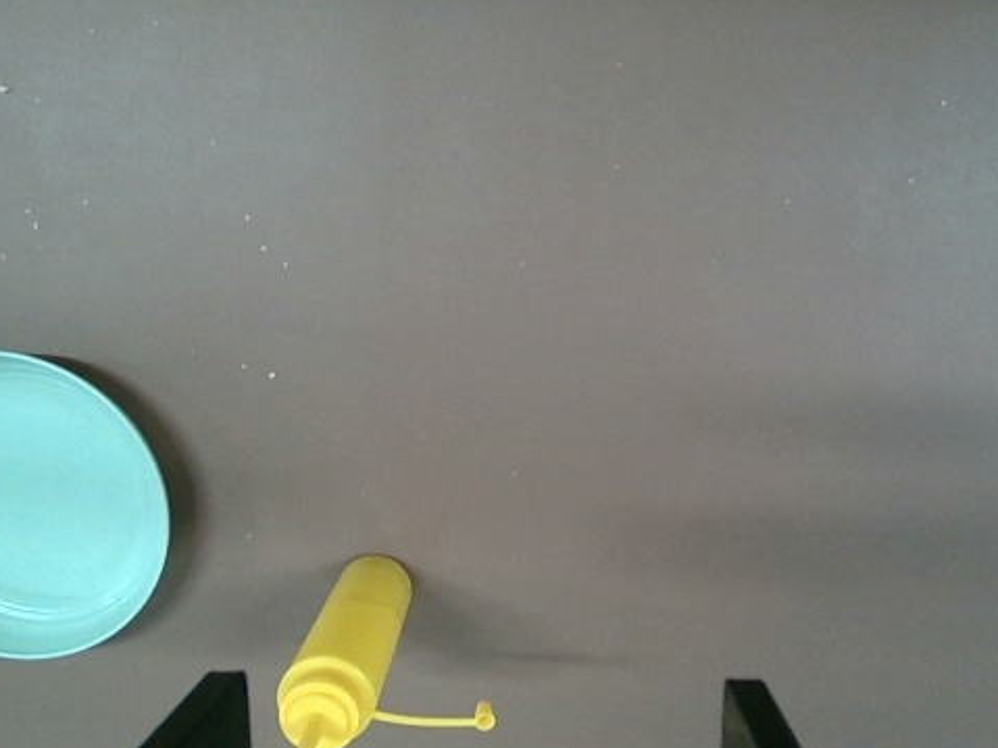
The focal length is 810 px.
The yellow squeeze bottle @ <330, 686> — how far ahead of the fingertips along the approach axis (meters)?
0.211 m.
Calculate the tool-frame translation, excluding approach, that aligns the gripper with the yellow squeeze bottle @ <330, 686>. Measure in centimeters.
Left: 9.1 cm, then down: 10.2 cm.
